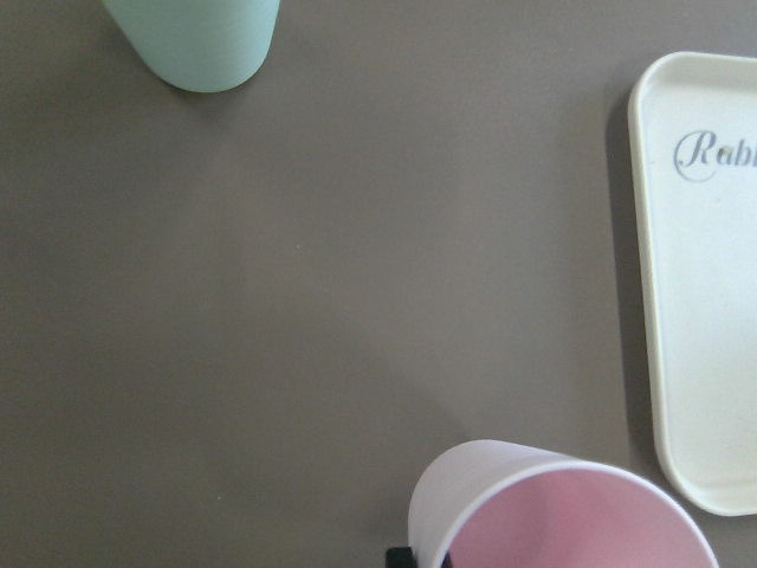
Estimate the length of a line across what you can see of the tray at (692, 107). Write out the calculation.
True size ~ 22.0 cm
Edge pixels: (693, 53), (693, 502)
Size in the image = 502 - 53 = 449 px
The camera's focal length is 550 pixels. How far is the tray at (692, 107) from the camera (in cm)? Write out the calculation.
Depth = focal length * true size / size in the image = 550 * 22.0 / 449 = 26.9 cm
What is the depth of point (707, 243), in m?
0.28
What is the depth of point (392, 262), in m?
0.25
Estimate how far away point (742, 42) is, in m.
0.31
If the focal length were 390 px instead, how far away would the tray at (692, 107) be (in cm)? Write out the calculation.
Depth = focal length * true size / size in the image = 390 * 22.0 / 449 = 19.1 cm
